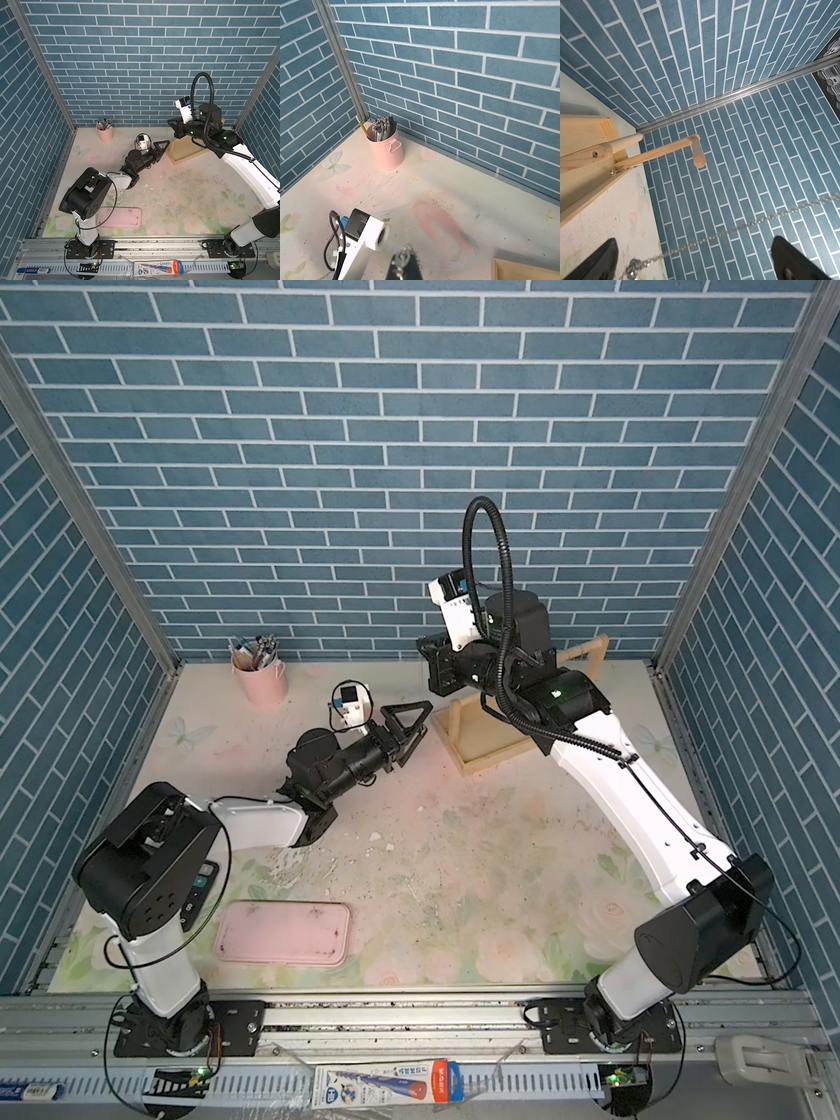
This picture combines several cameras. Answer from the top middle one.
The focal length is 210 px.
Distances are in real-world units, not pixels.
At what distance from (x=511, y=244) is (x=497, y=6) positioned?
43.9cm

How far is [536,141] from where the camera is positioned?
47.4 centimetres

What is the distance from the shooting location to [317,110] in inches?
27.64

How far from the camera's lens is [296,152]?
686mm

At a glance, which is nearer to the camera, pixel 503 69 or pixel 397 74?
pixel 503 69

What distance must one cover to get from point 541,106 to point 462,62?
0.577 feet

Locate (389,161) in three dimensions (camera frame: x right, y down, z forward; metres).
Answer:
(-0.096, 0.061, 0.617)

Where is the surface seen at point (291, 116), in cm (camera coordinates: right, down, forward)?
(-42.0, -7.2, 63.4)

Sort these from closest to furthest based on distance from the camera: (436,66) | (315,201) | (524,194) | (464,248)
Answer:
(464,248) < (436,66) < (524,194) < (315,201)

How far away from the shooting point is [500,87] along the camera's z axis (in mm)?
447

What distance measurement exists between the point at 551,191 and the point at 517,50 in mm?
338

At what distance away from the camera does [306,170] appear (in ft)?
2.422

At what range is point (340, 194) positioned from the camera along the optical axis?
59.9cm

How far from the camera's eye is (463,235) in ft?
1.604

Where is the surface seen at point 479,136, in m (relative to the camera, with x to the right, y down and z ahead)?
(0.153, -0.007, 0.563)

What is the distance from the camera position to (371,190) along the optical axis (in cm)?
60.0

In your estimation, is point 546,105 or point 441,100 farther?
point 441,100

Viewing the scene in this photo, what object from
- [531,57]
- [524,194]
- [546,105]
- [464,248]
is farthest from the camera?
[524,194]

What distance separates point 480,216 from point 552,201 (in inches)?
6.88

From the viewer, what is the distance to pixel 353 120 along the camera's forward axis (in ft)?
2.789

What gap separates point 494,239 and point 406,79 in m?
0.442

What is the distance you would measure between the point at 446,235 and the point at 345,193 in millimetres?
311

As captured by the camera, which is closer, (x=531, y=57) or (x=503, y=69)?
(x=531, y=57)
